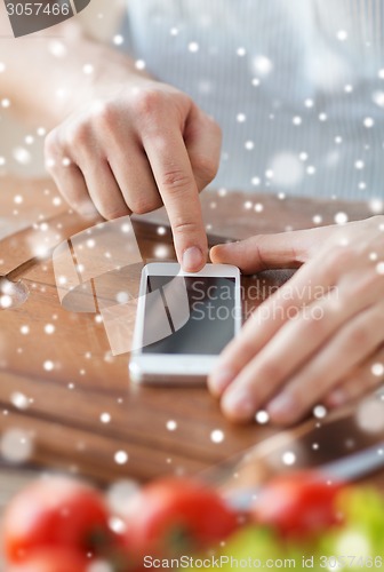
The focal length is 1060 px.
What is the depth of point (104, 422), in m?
0.609
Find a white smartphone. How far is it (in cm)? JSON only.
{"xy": [183, 322], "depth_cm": 67.4}
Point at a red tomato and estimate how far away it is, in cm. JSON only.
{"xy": [177, 518], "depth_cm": 54.1}
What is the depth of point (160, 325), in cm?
67.0
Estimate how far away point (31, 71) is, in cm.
92.8
